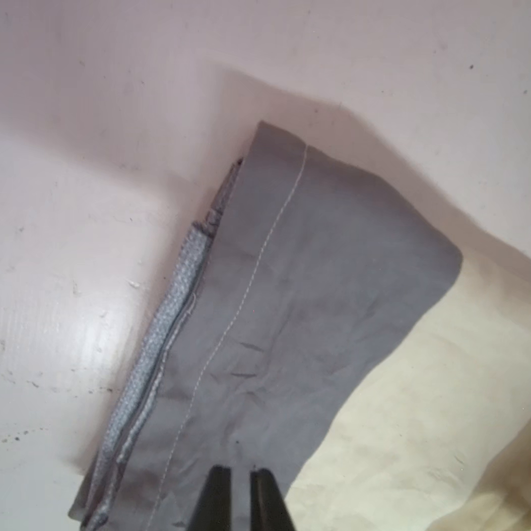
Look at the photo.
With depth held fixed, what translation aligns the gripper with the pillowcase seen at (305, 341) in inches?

Jog 1.2 inches to the right and 0.0 inches up.

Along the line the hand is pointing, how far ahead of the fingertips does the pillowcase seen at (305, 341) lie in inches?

Approx. 2.7 inches.

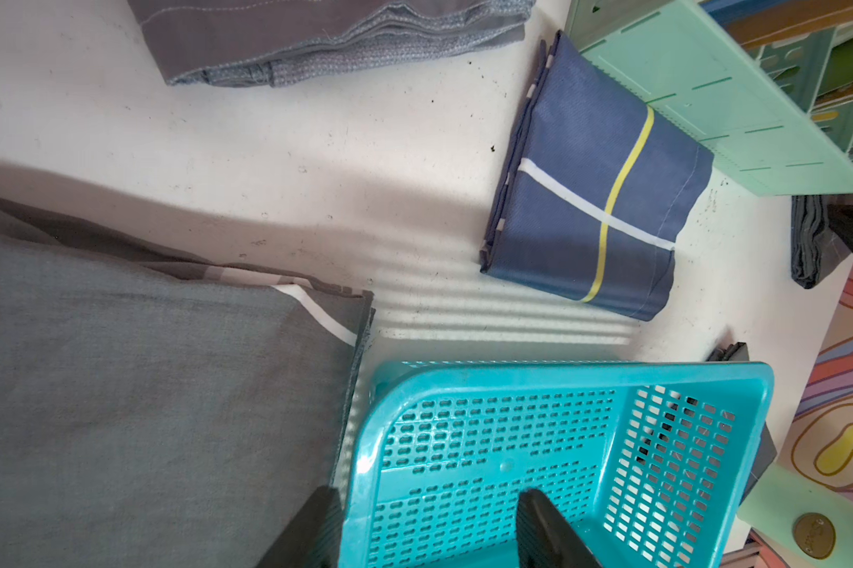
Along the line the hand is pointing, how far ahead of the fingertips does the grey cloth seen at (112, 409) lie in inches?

Approx. 2.7 inches.

